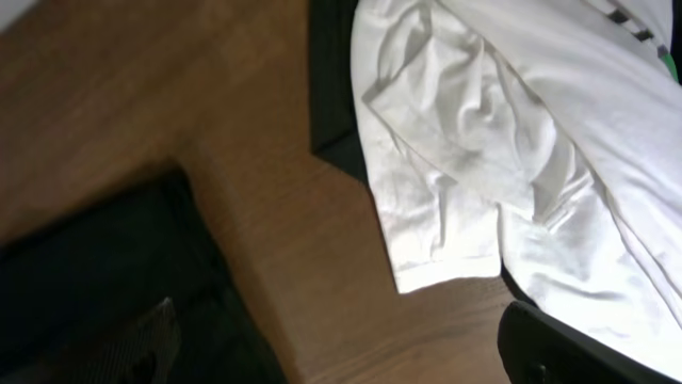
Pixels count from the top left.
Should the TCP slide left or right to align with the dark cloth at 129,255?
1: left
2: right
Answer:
1
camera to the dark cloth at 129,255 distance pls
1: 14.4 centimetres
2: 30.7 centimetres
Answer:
2
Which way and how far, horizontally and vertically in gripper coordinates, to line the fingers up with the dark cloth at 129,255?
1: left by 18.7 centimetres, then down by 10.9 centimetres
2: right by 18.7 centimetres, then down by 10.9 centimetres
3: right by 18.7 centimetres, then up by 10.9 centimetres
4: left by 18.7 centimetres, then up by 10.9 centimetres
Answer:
1
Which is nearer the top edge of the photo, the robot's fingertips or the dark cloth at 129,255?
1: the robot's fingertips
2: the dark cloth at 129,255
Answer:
2
